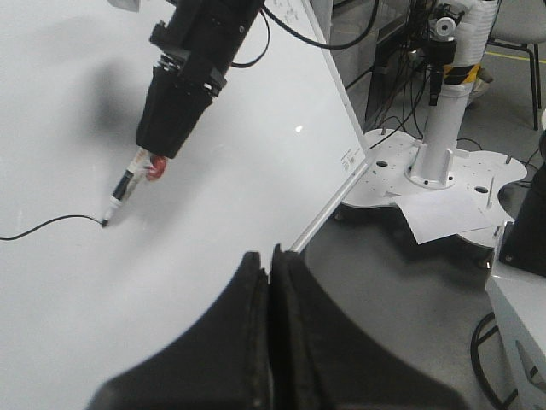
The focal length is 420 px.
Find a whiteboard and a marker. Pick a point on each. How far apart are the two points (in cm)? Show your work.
Whiteboard: pixel (95, 298), depth: about 38.3 cm
Marker: pixel (135, 171), depth: about 38.9 cm
Gap in the image plane: about 12.1 cm
Depth gap = 38.9 - 38.3 = 0.6 cm
Distance = sqrt(gap in the image plane^2 + depth gap^2) = sqrt(12.1^2 + 0.6^2) = 12.1 cm
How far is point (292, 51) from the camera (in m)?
0.668
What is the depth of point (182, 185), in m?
0.470
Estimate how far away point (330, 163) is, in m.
0.716
